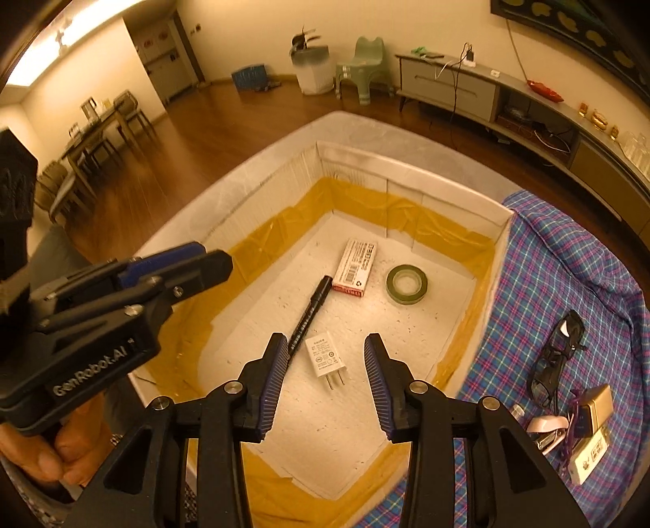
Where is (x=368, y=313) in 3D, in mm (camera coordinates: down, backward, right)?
(42, -271, 47)

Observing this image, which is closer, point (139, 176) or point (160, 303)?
point (160, 303)

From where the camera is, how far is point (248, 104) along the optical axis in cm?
198.2

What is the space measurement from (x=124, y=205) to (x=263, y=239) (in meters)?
2.093

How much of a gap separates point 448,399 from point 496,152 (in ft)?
5.092

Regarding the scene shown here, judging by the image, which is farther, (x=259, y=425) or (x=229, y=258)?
(x=229, y=258)

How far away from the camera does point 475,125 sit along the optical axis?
1188mm

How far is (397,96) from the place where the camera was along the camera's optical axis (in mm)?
1528

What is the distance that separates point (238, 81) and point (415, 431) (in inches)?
136.34

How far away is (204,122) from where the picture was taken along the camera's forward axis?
198.2cm

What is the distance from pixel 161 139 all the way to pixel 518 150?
3363 mm

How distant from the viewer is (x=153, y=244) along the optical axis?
0.412m

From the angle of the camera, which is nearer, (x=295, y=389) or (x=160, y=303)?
(x=160, y=303)

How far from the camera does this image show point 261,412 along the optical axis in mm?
69

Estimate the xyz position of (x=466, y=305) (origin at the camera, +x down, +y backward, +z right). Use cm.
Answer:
(3.4, -25.2, 16.1)

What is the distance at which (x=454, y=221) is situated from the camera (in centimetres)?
21.9

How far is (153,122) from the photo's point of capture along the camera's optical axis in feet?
8.849

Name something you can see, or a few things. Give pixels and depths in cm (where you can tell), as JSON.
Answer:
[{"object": "marker", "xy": [309, 317], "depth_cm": 26.8}, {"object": "plaid cloth", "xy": [569, 260]}, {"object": "white box", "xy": [410, 170], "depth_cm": 20.8}]
